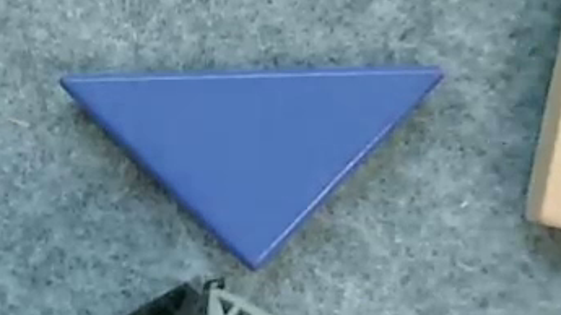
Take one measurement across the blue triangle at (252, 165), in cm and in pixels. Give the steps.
Real span: about 3.1 cm
Opposite edges: (251, 71), (254, 268)
Apparent span = sqrt((254 - 251)^2 + (268 - 71)^2) = 197 px
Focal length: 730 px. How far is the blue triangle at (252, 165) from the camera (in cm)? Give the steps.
Distance from the camera = focal length * real span / apparent span = 730 * 3.1 / 197 = 11.5 cm
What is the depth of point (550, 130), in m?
0.119
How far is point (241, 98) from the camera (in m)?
0.115
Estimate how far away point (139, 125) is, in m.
0.115
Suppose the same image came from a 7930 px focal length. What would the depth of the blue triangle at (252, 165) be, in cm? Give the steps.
Distance from the camera = focal length * real span / apparent span = 7930 * 3.1 / 197 = 124.8 cm
